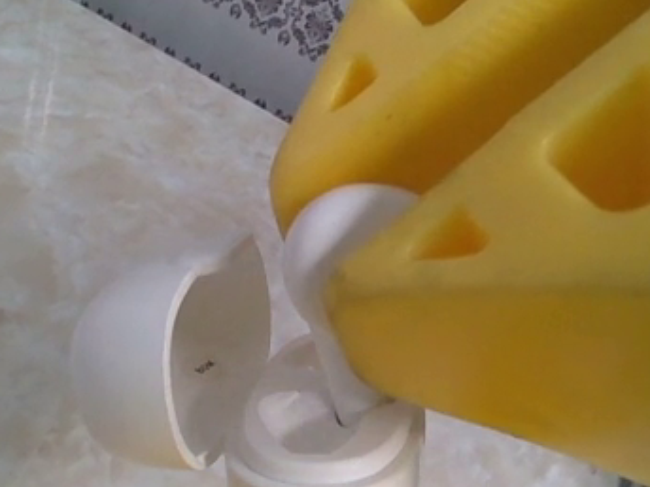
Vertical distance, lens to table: 12.1 inches
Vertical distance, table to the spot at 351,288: 10.7 inches
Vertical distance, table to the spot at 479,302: 10.9 inches
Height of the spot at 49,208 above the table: 0.0 inches
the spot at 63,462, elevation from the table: 0.0 inches
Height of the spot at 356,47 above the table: 11.1 inches
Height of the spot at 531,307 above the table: 11.0 inches
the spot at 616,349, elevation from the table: 11.0 inches
